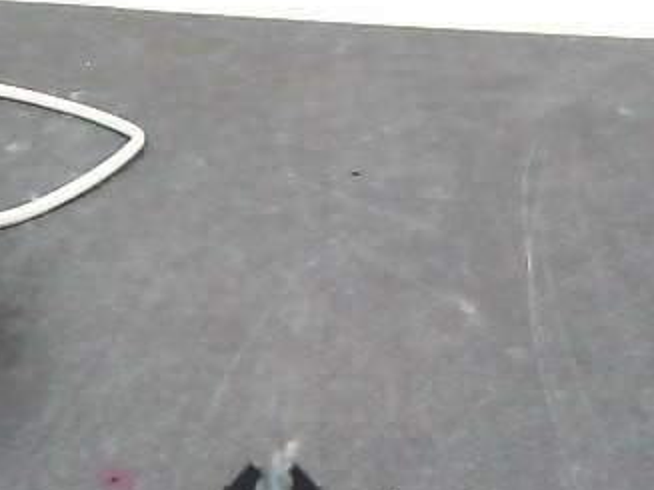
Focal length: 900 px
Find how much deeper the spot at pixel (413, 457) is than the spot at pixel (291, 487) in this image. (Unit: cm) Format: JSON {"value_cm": 18.9}
